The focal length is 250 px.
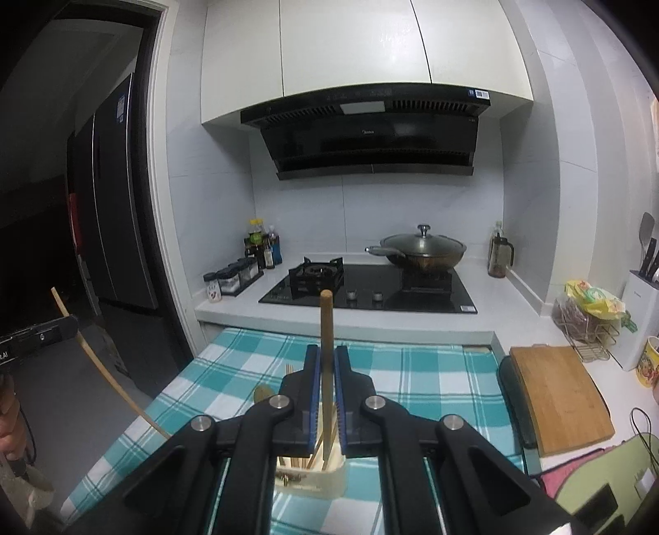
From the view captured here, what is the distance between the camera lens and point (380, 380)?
22.84 inches

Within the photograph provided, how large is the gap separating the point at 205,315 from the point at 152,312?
32.3 centimetres

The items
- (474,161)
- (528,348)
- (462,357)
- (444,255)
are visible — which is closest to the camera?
(528,348)

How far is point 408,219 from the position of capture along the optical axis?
1124 millimetres

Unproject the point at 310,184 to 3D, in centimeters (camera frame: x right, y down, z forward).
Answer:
(-7.4, -49.9, 118.4)

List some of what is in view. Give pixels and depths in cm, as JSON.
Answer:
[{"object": "range hood", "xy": [371, 132], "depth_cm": 85.8}]

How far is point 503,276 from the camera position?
93.8 centimetres

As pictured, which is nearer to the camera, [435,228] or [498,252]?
[498,252]

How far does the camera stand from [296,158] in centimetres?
102.7

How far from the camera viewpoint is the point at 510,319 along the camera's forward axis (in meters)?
0.641

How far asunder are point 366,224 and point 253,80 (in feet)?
2.740

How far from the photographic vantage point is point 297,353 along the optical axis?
27.94 inches

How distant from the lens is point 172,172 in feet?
2.384

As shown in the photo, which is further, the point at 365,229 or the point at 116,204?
the point at 365,229

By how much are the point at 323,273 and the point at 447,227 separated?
63.7 centimetres

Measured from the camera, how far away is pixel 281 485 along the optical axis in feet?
1.001

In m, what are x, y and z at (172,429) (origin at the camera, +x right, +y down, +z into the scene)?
(-0.355, 0.336, 0.440)

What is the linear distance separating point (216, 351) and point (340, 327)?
40.1cm
